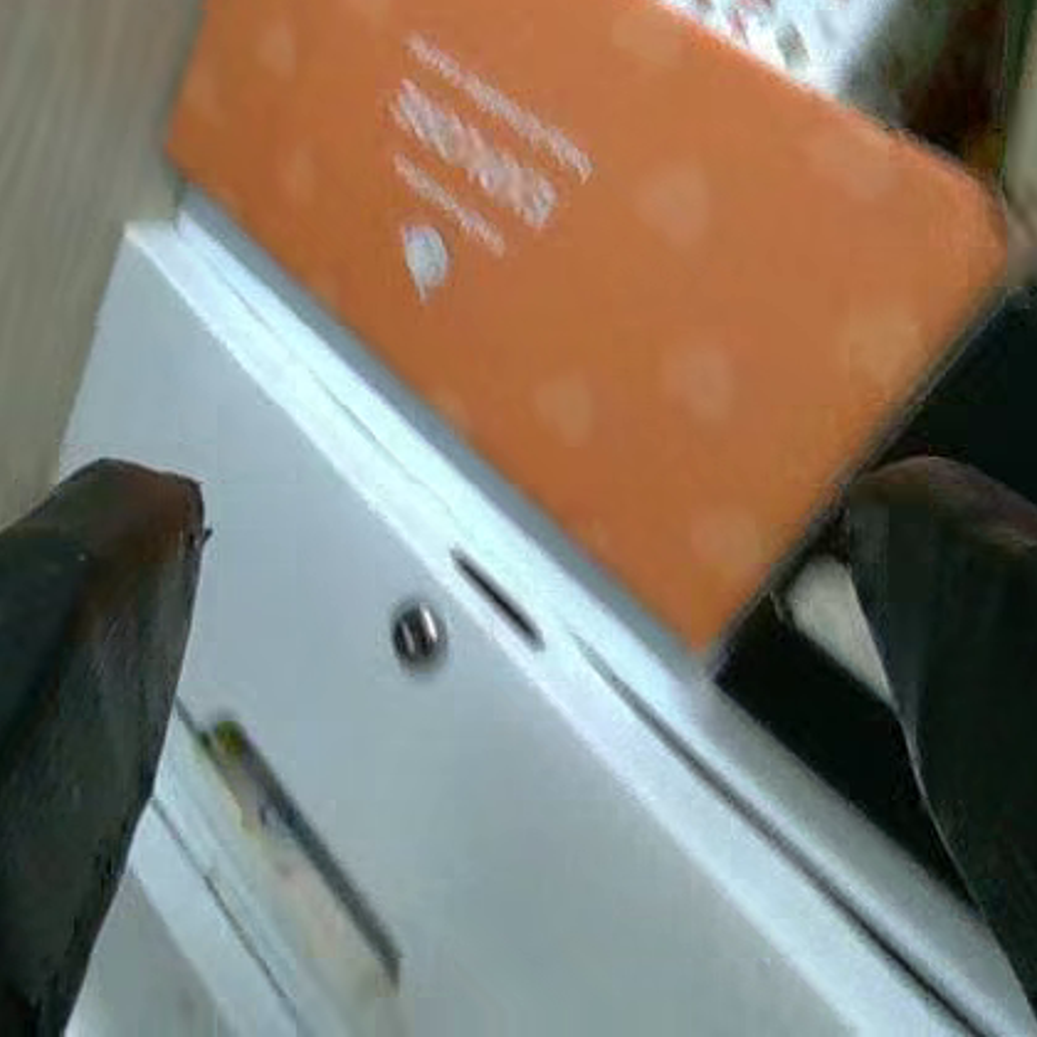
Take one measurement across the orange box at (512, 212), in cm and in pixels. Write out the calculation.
True size ~ 12.5 cm
Opposite edges: (390, 367), (670, 12)
Size in the image = sqrt((670 - 390)**2 + (367 - 12)**2) = 452 px
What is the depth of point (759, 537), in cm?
23.5
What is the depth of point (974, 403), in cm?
20.2
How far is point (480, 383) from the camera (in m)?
0.28
